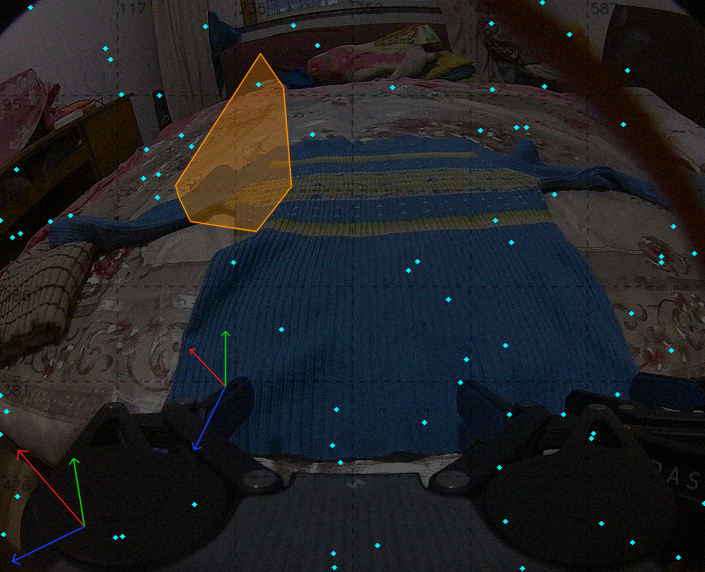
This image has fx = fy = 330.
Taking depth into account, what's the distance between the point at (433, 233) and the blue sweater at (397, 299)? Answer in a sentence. The direct distance between the point at (433, 233) and the blue sweater at (397, 299) works out to 0.090m.
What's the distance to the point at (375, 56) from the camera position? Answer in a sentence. Seen from the camera, the point at (375, 56) lies at a depth of 1.425m.
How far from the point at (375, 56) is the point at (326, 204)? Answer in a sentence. The 3D distance between the point at (326, 204) and the point at (375, 56) comes to 1.674m.
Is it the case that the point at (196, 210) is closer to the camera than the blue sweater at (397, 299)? No.
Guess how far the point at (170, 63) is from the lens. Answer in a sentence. The distance from the camera to the point at (170, 63) is 1.559m.
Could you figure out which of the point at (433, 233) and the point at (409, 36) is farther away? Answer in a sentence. Given the point at (433, 233) and the point at (409, 36), the farther one from the lens is the point at (409, 36).
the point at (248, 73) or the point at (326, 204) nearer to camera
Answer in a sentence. Checking the point at (248, 73) against the point at (326, 204), the one with less depth is the point at (326, 204).
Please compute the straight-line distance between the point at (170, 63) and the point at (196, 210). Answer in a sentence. The distance separating the point at (170, 63) and the point at (196, 210) is roughly 2.287m.
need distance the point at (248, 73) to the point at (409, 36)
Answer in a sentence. As the crow flies, the point at (248, 73) to the point at (409, 36) is 1.128m.
